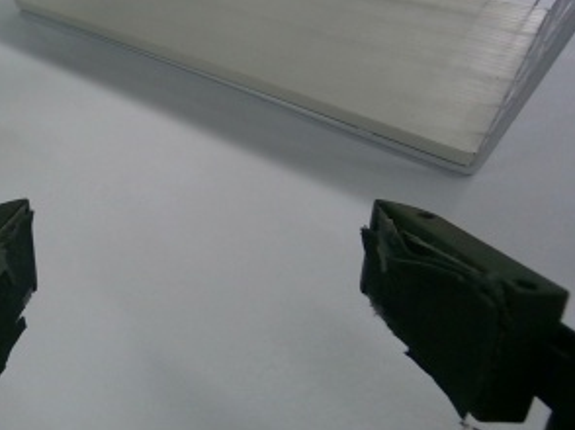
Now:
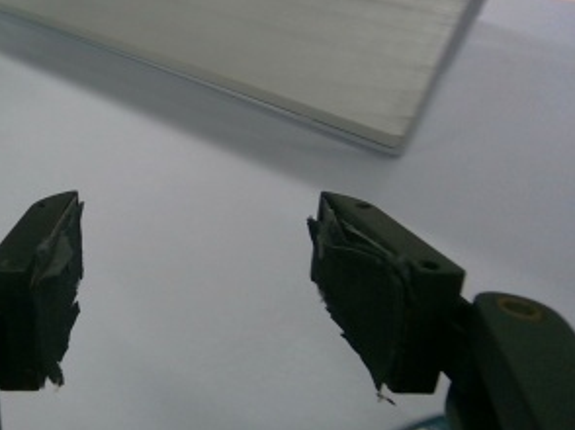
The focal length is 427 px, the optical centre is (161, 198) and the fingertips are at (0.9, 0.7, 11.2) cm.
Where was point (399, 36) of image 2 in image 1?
[467, 45]
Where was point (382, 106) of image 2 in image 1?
[451, 121]
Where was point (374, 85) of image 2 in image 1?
[441, 97]
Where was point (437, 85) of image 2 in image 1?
[517, 99]
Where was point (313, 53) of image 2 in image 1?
[371, 63]
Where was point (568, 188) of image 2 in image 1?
out of view
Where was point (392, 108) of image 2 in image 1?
[463, 123]
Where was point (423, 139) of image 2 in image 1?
[500, 158]
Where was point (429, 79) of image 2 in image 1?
[505, 92]
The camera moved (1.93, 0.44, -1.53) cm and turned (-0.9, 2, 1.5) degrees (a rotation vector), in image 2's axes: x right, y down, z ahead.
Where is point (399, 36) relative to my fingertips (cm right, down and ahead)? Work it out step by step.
In image 1: (467, 45)
Lens distortion: small
With the camera's turn undone = (467, 45) rotated by (0.9, -2, -1.5) degrees = (443, 33)
Shift in x = 443 - 399 = 44 px
Pixels from centre = 443 - 161 = 282 px
Depth = (focal length × move right - pixels from centre × move ahead) / shift = (427 × 1.93 - 282 × (-1.53)) / 44 = (824.11 - (-431.46)) / 44 = 1255.57 / 44 = 28.5 cm
Right of the camera ≈ 16.0 cm
Down from the camera ≈ -11.0 cm
Offset = (right, down, depth) - fingertips = (16.0, -11.0, 28.5) - (0.9, 0.7, 11.2) = (15.1, -11.7, 17.3) cm
Is that point where the fingertips would close? no
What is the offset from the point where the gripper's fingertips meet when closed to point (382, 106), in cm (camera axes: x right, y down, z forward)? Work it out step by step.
In image 1: (451, 121)
Lens distortion: small
With the camera's turn undone = (451, 121) rotated by (0.9, -2, -1.5) degrees = (428, 109)
Shift in x = 428 - 382 = 46 px
Pixels from centre = 428 - 161 = 267 px
Depth = (focal length × move right - pixels from centre × move ahead) / shift = (427 × 1.93 - 267 × (-1.53)) / 46 = (824.11 - (-408.51)) / 46 = 1232.62 / 46 = 26.8 cm
Right of the camera = (x - centre x) × depth / focal length = (382 - 161) × 26.8 / 427 = 13.9 cm
Down from the camera = (y - centre y) × depth / focal length = (106 - 198) × 26.8 / 427 = -5.8 cm
Offset = (right, down, depth) - fingertips = (13.9, -5.8, 26.8) - (0.9, 0.7, 11.2) = (13.0, -6.5, 15.6) cm
Is that point where the fingertips would close? no
